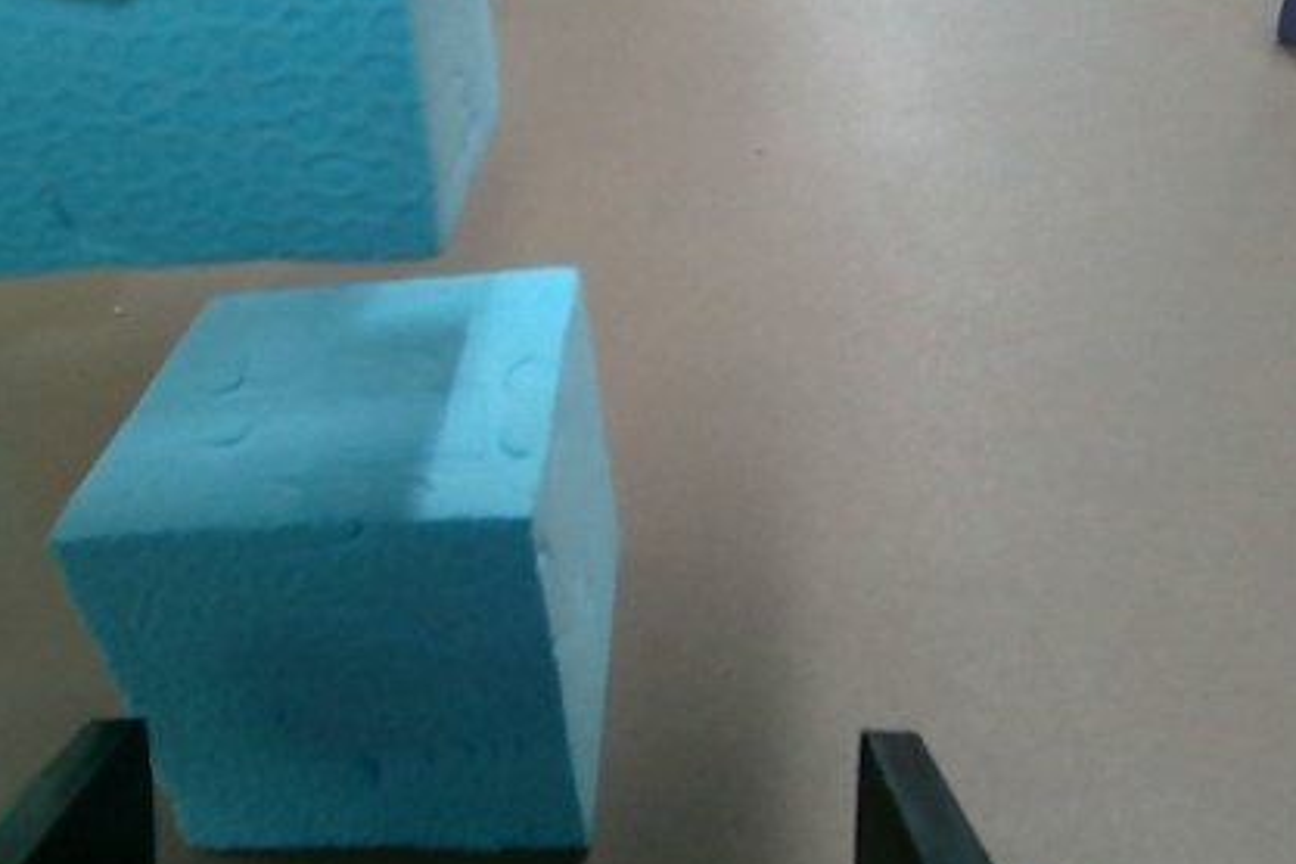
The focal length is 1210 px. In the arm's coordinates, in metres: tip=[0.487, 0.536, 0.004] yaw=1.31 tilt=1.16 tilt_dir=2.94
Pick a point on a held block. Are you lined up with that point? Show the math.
Held block: pixel (219, 32)
Going straight down, the gripper lands at: (516, 753)
Error right in the picture ≈ -0.010 m
Error up in the picture ≈ 0.000 m
Picture right, in the arm's axes = (cos(yaw), sin(yaw)) = (cos(1.31), sin(1.31)) = (0.258, 0.966)
Picture up, in the arm's axes = (-sin(yaw), cos(yaw)) = (-0.966, 0.258)
Move = error right × picture right + error up × picture up = -0.010 × (0.258, 0.966) + 0.000 × (-0.966, 0.258) = (-0.003, -0.010) m
New position = tip + move = (0.487, 0.536) + (-0.003, -0.010) = (0.484, 0.526) m
Length of the move = √((-0.003)² + (-0.010)²) = 0.010 m
Lined up (within 0.02 m)? 0.010 < 0.02, so yes
